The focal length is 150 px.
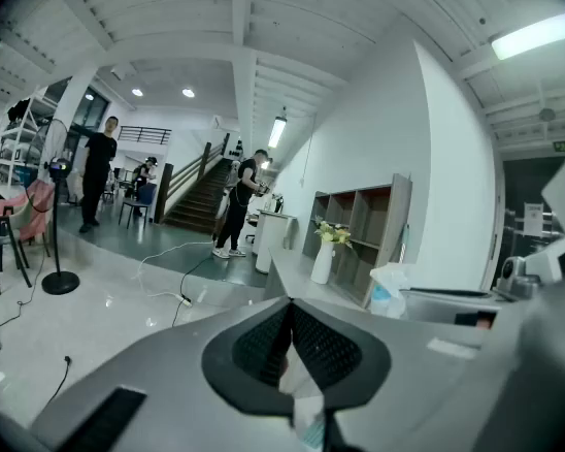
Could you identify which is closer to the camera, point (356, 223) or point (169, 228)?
point (356, 223)

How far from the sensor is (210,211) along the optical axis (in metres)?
3.597

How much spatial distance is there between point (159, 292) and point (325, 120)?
9.386 feet

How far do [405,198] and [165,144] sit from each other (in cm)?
487.4

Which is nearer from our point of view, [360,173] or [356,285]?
[356,285]

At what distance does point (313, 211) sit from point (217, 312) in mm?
1333

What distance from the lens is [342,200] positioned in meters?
1.108

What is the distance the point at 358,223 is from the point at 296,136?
10.201 ft

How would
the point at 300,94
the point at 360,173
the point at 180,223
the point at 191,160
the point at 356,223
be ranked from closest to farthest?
the point at 356,223, the point at 360,173, the point at 300,94, the point at 180,223, the point at 191,160

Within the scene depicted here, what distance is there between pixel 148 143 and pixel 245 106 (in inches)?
121.01

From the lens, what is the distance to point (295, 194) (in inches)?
101.81

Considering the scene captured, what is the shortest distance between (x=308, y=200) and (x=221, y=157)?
136.28 inches

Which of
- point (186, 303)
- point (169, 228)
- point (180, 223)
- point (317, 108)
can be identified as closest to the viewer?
point (186, 303)

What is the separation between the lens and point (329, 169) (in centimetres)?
153.8

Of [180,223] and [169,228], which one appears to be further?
[180,223]

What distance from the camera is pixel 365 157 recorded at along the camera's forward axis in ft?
3.251

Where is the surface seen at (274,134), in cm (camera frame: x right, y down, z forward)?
(-15.1, -172.4, 267.5)

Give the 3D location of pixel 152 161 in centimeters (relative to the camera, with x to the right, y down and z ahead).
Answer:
(-311.6, -151.7, 291.9)

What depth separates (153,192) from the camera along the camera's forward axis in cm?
232.9

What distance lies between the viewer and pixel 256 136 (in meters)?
3.602

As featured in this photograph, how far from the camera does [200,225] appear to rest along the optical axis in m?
3.200

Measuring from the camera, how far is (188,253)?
72.91 inches

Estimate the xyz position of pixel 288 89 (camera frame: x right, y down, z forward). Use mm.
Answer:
(76, -2033, 1858)
